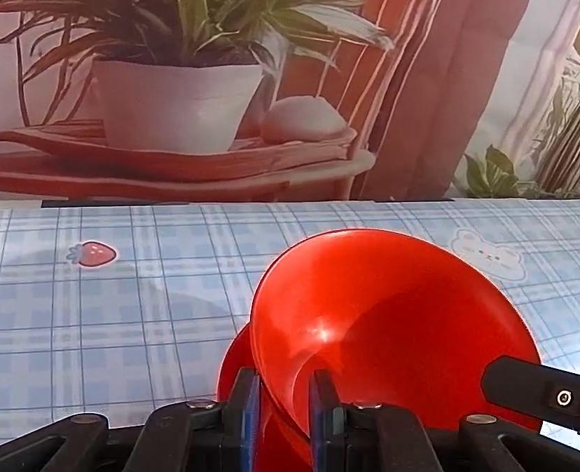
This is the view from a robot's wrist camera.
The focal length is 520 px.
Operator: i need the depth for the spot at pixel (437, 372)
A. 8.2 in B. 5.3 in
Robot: A
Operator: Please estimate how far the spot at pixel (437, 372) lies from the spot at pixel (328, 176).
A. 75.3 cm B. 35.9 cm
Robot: B
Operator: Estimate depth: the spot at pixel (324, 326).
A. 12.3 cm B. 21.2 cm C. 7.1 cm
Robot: B
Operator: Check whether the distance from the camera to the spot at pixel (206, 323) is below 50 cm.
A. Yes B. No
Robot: A
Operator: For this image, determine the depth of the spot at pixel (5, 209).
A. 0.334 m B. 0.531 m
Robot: A
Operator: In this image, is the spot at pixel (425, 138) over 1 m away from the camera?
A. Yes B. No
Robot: B
